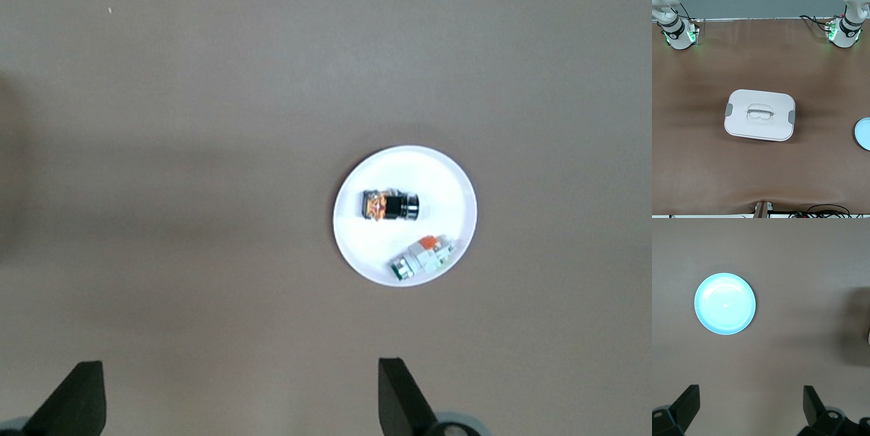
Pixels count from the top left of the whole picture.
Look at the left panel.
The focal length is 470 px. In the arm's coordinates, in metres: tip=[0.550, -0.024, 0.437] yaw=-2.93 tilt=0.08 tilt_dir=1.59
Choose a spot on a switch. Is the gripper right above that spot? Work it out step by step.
Switch: at (390, 204)
Spot straight below the gripper: (264, 176)
Gap right in the picture ≈ 0.153 m
Gap up in the picture ≈ -0.033 m
Picture right, in the arm's axes = (cos(yaw), sin(yaw)) = (cos(-2.93), sin(-2.93)) = (-0.978, -0.210)
Picture up, in the arm's axes = (-sin(yaw), cos(yaw)) = (0.210, -0.978)
Move = gap right · picture right + gap up · picture up = 0.153 · (-0.978, -0.210) + (-0.033) · (0.210, -0.978) = (-0.157, 0.000) m
New position = tip + move = (0.550, -0.024) + (-0.157, 0.000) = (0.393, -0.024) m
Length of the move = √((-0.157)² + 0.000²) = 0.157 m
Lined up (within 0.02 m)? 0.157 ≥ 0.02, so no
